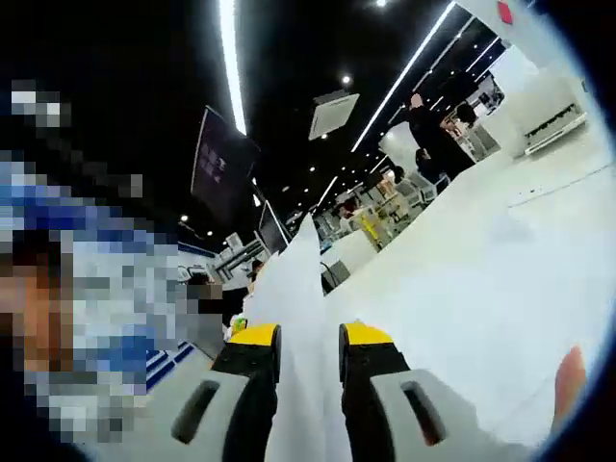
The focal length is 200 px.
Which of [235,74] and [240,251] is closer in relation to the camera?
[235,74]

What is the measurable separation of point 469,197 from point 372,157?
5.693 meters

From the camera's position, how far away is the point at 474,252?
21.8cm

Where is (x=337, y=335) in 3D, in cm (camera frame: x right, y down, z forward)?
(4.8, 17.0, 30.8)

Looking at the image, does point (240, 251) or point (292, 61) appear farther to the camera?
point (240, 251)

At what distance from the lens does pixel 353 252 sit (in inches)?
79.48

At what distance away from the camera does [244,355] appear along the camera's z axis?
0.244ft

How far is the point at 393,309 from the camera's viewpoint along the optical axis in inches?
10.59

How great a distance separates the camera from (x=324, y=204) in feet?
16.978

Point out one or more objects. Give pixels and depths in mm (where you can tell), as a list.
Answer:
- person [428, 120]: 1534 mm
- papers [294, 318]
- table [481, 289]
- hanging screen [219, 159]: 778 mm

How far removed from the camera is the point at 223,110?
204.9 centimetres

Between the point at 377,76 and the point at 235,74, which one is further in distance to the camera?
the point at 377,76

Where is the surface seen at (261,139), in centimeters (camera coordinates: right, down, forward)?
(-78.2, -156.6, 303.5)

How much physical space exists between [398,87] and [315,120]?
8.402 ft

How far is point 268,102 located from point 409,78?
135.81 inches

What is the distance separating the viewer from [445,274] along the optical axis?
0.791 ft

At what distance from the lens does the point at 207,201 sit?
101.7 centimetres

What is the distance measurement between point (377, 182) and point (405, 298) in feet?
16.747
